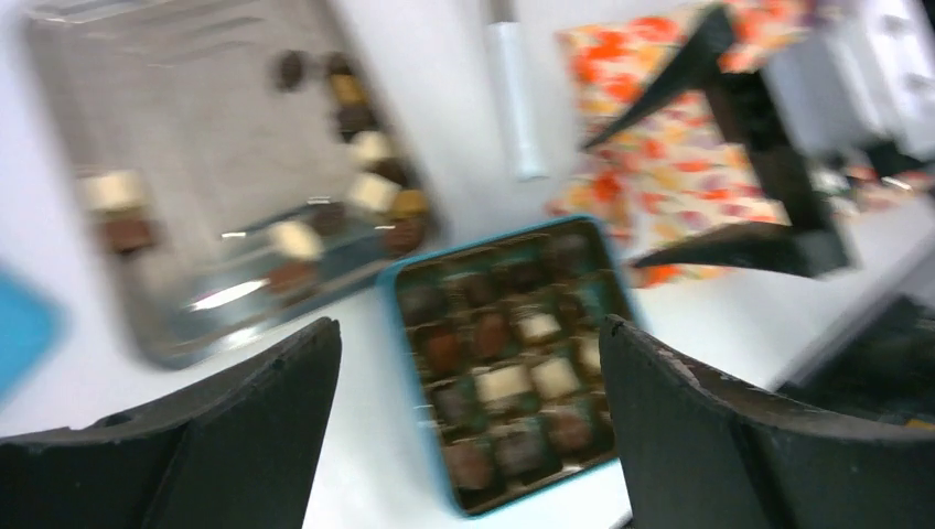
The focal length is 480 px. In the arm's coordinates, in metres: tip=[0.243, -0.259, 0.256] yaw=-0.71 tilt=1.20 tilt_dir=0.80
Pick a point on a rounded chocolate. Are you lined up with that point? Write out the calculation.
Rounded chocolate: pixel (465, 457)
Spot straight below the gripper: (432, 379)
Gap right in the image ~ 0.025 m
Gap up in the image ~ -0.055 m
Image right, in the arm's axes = (cos(yaw), sin(yaw)) = (cos(-0.71), sin(-0.71)) = (0.758, -0.652)
Image up, in the arm's axes = (-sin(yaw), cos(yaw)) = (0.652, 0.758)
Move = gap right * image right + gap up * image up = 0.025 * (0.758, -0.652) + (-0.055) * (0.652, 0.758) = (-0.017, -0.058) m
Target = tip + move = (0.243, -0.259) + (-0.017, -0.058) = (0.226, -0.317) m
Length of the move = sqrt((-0.017)**2 + (-0.058)**2) = 0.060 m
Lined up (within 0.02 m)? 0.060 >= 0.02, so no
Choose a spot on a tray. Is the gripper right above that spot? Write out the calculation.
Tray: pixel (248, 179)
Spot straight below the gripper: (432, 379)
Gap right in the image ~ -0.156 m
Gap up in the image ~ 0.166 m
Image right, in the arm's axes = (cos(yaw), sin(yaw)) = (cos(-0.71), sin(-0.71)) = (0.758, -0.652)
Image up, in the arm's axes = (-sin(yaw), cos(yaw)) = (0.652, 0.758)
Move = gap right * image right + gap up * image up = -0.156 * (0.758, -0.652) + 0.166 * (0.652, 0.758) = (-0.010, 0.228) m
Target = tip + move = (0.243, -0.259) + (-0.010, 0.228) = (0.233, -0.031) m
Length of the move = sqrt((-0.010)**2 + 0.228**2) = 0.228 m
Lined up (within 0.02 m)? 0.228 >= 0.02, so no
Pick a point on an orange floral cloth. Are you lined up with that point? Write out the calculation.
Orange floral cloth: pixel (673, 173)
Spot straight below the gripper: (432, 379)
Gap right in the image ~ 0.227 m
Gap up in the image ~ 0.192 m
Image right, in the arm's axes = (cos(yaw), sin(yaw)) = (cos(-0.71), sin(-0.71)) = (0.758, -0.652)
Image up, in the arm's axes = (-sin(yaw), cos(yaw)) = (0.652, 0.758)
Move = gap right * image right + gap up * image up = 0.227 * (0.758, -0.652) + 0.192 * (0.652, 0.758) = (0.297, -0.002) m
Target = tip + move = (0.243, -0.259) + (0.297, -0.002) = (0.540, -0.261) m
Length of the move = sqrt(0.297**2 + (-0.002)**2) = 0.297 m
Lined up (within 0.02 m)? 0.297 >= 0.02, so no
